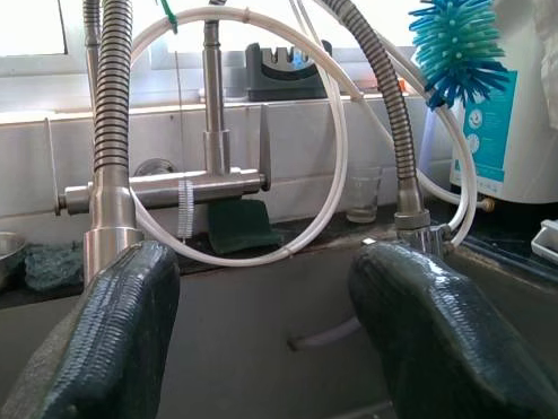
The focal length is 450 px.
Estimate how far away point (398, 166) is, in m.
0.322
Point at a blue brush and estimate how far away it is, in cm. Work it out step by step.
Pixel: (456, 34)
Edges: (413, 39), (494, 22)
Size in pixels = sqrt((494 - 413)^2 + (39 - 22)^2) = 83 px
Physical size ≈ 5.8 cm
Distance = focal length * physical size / size in pixels = 450 * 5.8 / 83 = 31.4 cm
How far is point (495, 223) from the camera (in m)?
0.452
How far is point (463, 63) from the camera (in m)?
0.328
